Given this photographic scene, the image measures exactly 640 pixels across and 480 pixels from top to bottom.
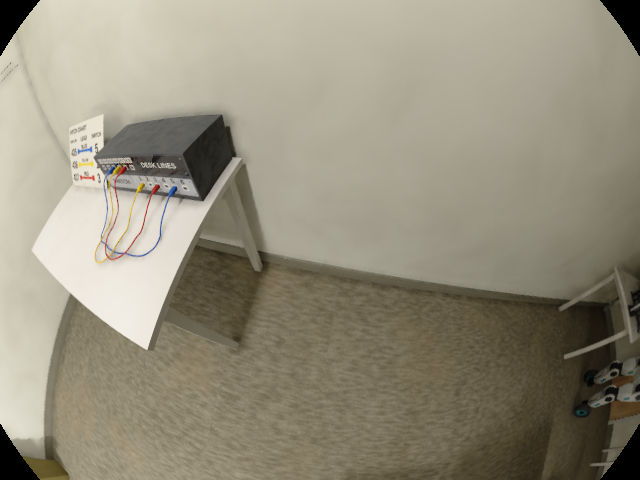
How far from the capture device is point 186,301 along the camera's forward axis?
1.12m

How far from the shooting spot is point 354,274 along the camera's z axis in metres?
1.22

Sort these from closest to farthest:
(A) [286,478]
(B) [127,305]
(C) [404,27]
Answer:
1. (C) [404,27]
2. (B) [127,305]
3. (A) [286,478]

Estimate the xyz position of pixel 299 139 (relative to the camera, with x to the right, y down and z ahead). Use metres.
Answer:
(-0.060, -0.293, 0.601)

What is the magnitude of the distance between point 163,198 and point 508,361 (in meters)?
2.05

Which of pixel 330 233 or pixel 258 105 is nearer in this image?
pixel 258 105

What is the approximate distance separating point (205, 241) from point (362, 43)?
1279 mm

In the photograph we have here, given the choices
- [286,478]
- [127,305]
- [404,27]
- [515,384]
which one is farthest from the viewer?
[515,384]

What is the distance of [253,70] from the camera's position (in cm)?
43.1

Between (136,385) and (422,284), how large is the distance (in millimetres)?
1821

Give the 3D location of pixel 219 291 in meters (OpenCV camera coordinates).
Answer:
(-0.581, 0.298, 1.173)

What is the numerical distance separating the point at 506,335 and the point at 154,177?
6.736 ft

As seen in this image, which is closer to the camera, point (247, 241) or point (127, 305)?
point (127, 305)

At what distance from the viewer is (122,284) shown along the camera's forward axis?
402 mm

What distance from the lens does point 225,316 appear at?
109.8cm

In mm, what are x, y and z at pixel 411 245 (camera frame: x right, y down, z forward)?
(403, 24, 923)

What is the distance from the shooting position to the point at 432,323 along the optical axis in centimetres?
113.5

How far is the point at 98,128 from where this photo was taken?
18.41 inches

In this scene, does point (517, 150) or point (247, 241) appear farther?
point (247, 241)

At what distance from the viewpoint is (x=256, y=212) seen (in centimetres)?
93.2

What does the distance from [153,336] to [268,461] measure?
0.94m

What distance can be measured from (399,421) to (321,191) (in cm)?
118.1

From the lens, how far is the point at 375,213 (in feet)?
2.64
